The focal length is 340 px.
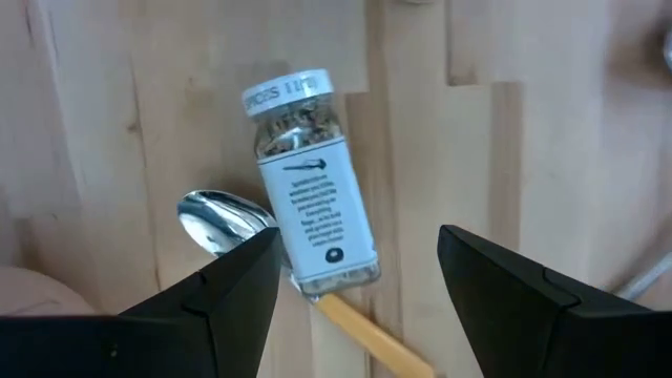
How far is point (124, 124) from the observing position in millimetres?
196

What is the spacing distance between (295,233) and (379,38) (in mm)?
114

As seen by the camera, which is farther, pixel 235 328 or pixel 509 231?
pixel 509 231

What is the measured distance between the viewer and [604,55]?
0.185 metres

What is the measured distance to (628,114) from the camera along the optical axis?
190 mm

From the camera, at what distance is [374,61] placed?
188 mm

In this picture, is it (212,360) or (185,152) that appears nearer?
(212,360)

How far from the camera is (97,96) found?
193mm

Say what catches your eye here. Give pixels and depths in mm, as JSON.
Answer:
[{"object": "spoon", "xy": [222, 223], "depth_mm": 187}, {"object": "white lid", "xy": [289, 92], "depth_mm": 148}]

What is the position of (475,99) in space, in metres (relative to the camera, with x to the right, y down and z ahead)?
(0.078, -0.049, 0.190)

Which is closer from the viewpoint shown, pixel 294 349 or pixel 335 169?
pixel 335 169

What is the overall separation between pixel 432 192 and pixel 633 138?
118mm

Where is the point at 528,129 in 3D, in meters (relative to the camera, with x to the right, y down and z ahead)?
(0.110, -0.032, 0.193)

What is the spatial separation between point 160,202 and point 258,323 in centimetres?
14.9

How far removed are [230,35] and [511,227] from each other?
196mm

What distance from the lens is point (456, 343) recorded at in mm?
218

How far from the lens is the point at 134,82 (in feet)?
0.628

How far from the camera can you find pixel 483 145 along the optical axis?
0.639 feet
